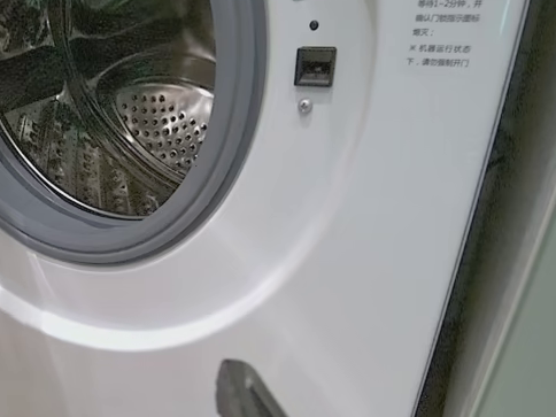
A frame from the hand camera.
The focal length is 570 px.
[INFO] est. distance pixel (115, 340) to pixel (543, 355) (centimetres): 32.5
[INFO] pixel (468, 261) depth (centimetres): 41.6
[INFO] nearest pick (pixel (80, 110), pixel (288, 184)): pixel (288, 184)
